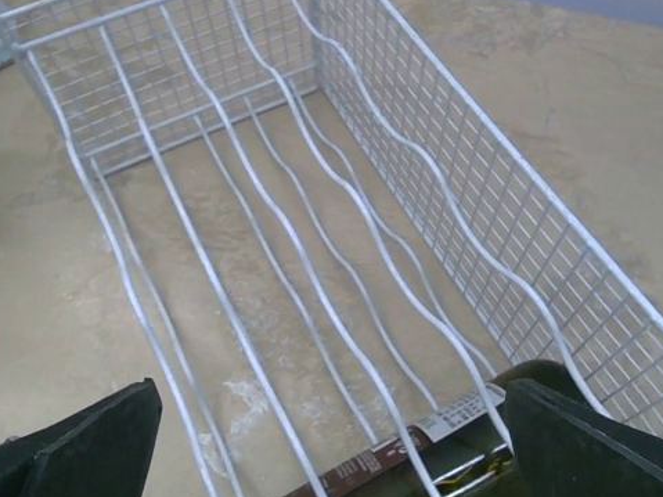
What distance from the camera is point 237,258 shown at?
16.70 inches

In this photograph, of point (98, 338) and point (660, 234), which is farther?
point (660, 234)

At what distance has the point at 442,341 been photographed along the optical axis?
0.390m

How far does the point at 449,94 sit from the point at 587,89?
0.829 feet

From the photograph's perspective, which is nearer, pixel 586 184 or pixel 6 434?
pixel 6 434

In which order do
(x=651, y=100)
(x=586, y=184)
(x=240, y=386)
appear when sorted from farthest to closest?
(x=651, y=100) → (x=586, y=184) → (x=240, y=386)

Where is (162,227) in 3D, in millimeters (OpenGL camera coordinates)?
(-123, 15, -439)

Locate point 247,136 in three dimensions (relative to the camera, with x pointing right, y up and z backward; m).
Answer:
(-0.067, 0.089, -0.481)

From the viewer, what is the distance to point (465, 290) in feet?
1.323

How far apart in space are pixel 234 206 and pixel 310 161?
0.069 m

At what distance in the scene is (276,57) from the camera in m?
0.522

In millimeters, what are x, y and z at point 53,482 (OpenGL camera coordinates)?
(-42, -35, -91)

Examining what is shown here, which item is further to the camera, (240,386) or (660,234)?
(660,234)

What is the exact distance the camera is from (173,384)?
371 millimetres

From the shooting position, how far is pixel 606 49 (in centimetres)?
52.2

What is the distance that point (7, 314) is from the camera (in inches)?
16.07

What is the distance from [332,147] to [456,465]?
27.1 cm

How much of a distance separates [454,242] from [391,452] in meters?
0.155

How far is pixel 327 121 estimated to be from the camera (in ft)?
1.597

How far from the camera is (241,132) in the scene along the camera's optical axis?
0.483m

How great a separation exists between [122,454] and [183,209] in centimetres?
31.7

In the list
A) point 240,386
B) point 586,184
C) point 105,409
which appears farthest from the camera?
point 586,184

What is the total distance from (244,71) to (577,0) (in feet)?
1.020
